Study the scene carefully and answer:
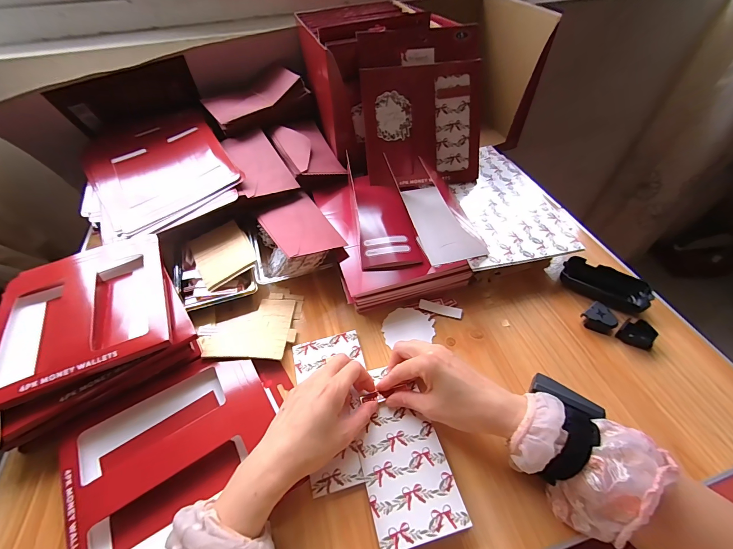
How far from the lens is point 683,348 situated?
420 mm

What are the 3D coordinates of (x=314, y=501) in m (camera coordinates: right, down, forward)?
(-0.051, 0.225, 0.321)

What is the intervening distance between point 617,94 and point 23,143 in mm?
1483

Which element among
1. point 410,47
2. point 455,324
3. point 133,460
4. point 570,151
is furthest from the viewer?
point 570,151

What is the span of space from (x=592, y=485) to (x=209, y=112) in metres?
0.758

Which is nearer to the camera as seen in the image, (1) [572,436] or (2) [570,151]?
(1) [572,436]

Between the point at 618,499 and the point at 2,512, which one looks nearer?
the point at 618,499

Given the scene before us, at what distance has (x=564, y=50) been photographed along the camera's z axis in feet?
3.055

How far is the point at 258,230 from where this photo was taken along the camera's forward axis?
1.777 feet

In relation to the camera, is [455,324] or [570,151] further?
[570,151]

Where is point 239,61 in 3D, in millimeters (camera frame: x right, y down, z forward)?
(-256, -430, 654)

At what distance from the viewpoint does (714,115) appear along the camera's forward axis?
36.78 inches

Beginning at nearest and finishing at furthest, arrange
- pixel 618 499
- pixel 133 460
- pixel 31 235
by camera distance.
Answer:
1. pixel 618 499
2. pixel 133 460
3. pixel 31 235

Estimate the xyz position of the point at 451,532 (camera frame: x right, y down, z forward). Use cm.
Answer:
(7.6, 23.2, 29.2)

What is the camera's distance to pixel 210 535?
245 mm

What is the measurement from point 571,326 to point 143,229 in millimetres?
644

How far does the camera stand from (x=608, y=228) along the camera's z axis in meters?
1.402

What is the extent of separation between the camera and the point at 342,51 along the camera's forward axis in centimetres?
49.5

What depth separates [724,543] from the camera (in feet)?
0.838

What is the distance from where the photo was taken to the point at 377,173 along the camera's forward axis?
1.828 feet

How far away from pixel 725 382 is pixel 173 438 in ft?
2.116

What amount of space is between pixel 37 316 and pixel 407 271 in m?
0.497

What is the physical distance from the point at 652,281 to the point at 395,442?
1.895 meters
